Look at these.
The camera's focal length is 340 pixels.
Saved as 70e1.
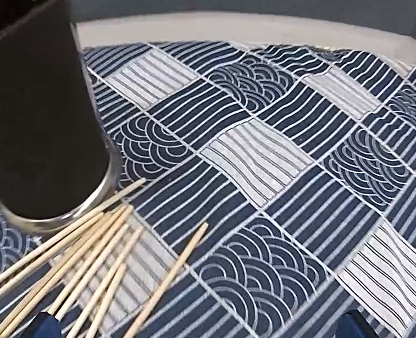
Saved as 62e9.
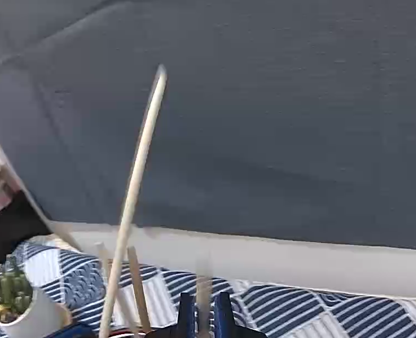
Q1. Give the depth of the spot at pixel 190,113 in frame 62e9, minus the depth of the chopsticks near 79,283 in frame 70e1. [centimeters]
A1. 13.1

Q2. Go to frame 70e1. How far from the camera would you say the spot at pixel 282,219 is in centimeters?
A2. 25.8

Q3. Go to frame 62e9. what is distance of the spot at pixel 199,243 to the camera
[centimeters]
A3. 47.1

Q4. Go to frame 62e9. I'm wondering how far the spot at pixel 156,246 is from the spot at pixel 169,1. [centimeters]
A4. 36.3

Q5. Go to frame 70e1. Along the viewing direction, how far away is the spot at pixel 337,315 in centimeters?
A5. 21.2

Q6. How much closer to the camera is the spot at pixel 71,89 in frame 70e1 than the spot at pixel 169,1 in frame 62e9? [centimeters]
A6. 9.3

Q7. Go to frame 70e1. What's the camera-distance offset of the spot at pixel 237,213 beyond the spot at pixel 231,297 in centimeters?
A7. 4.1

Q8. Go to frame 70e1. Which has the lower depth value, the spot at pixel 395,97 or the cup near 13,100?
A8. cup near 13,100

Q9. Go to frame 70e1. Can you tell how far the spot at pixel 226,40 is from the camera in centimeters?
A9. 40.8

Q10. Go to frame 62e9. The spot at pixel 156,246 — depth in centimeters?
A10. 51.3

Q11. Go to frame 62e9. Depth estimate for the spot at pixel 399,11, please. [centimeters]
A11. 21.4

